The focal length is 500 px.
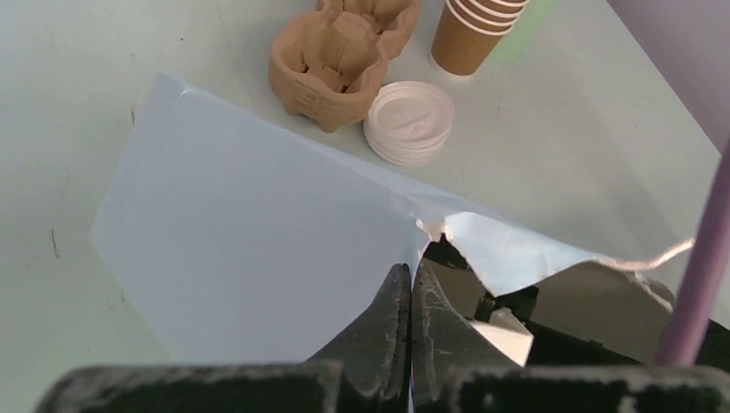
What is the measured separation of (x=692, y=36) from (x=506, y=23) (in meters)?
0.464

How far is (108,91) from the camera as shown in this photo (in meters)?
0.502

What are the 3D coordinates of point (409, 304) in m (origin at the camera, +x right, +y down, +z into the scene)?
(0.010, 0.022, 0.111)

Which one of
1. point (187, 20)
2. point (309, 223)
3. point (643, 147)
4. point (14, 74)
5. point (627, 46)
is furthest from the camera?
point (627, 46)

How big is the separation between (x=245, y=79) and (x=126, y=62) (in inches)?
4.43

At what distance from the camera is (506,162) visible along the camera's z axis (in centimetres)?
58.7

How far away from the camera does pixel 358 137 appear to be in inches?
21.47

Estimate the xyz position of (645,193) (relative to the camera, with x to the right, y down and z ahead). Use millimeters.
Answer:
(374, -18, 625)

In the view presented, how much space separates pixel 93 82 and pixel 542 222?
48.3cm

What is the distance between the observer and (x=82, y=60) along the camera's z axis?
51.3cm

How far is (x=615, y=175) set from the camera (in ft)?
2.058

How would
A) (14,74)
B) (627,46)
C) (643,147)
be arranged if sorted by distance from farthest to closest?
1. (627,46)
2. (643,147)
3. (14,74)

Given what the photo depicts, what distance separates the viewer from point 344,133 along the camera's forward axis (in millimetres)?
544

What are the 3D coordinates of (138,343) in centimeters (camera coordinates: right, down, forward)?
(-16.9, 10.4, 39.2)

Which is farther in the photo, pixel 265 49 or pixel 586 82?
pixel 586 82

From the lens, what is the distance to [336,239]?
0.588 feet

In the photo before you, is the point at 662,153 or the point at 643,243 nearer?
the point at 643,243

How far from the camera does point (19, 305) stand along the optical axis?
388 millimetres

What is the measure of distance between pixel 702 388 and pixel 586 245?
573 mm

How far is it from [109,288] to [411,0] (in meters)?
0.428

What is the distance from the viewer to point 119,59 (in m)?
0.524

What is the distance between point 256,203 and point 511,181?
0.423m

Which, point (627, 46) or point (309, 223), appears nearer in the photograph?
point (309, 223)
